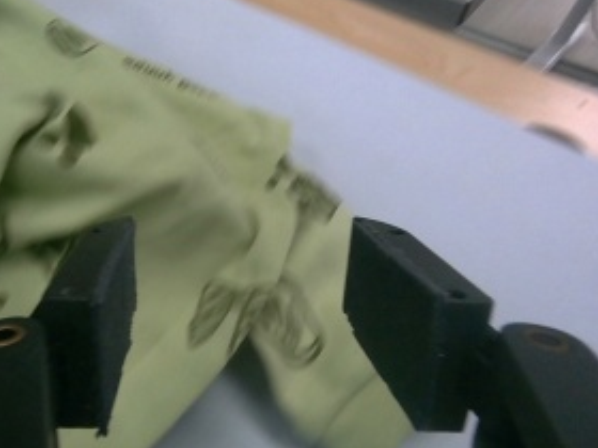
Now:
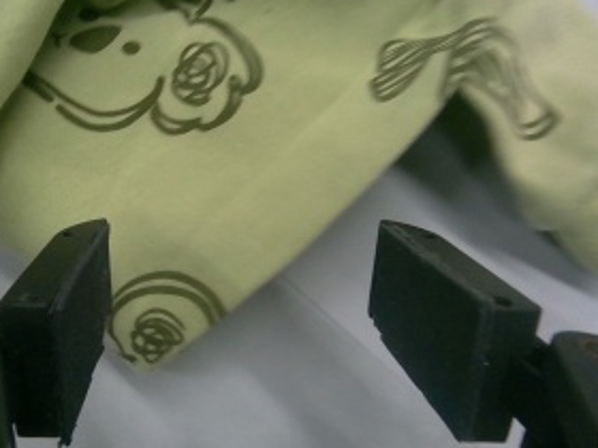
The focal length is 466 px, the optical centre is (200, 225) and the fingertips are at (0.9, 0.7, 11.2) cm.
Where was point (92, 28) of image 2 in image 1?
out of view
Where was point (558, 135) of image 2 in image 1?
[319, 361]
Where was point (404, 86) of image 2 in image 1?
[211, 332]
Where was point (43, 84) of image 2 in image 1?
out of view
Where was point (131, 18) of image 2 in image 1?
[4, 266]
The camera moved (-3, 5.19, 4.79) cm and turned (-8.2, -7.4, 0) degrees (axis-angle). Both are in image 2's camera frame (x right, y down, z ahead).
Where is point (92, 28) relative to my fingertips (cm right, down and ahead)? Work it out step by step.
Same point in image 1: out of view, so can't triangulate
Estimated depth ~ 14.6 cm
Right of the camera = (x - centre x) * depth / focal length = (92 - 200) * 14.6 / 466 = -3.4 cm
Down from the camera = (y - centre y) * depth / focal length = (28 - 225) * 14.6 / 466 = -6.2 cm
Offset = (right, down, depth) - fingertips = (-3.4, -6.2, 14.6) - (0.9, 0.7, 11.2) = (-4.3, -6.9, 3.4) cm
Is that point where the fingertips would close? no
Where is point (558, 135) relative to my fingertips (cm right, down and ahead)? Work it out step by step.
Same point in image 1: (319, 361)
Lens distortion: small
Without the rotation = (319, 361) rotated by (8.2, 7.4, 0) degrees = (381, 295)
Disparity in x = 381 - 558 = -177 px
Pixels from centre = 381 - 200 = 181 px
Depth = (focal length * move right - pixels from centre * move ahead) / disparity = (466 * (-3) - 181 * 4.79) / (-177) = (-1398 - 866.99) / (-177) = -2264.99 / (-177) = 12.8 cm
Right of the camera ~ 10.0 cm
Down from the camera ~ -2.5 cm
Offset = (right, down, depth) - fingertips = (10.0, -2.5, 12.8) - (0.9, 0.7, 11.2) = (9.1, -3.2, 1.6) cm
Is that point where the fingertips would close? no
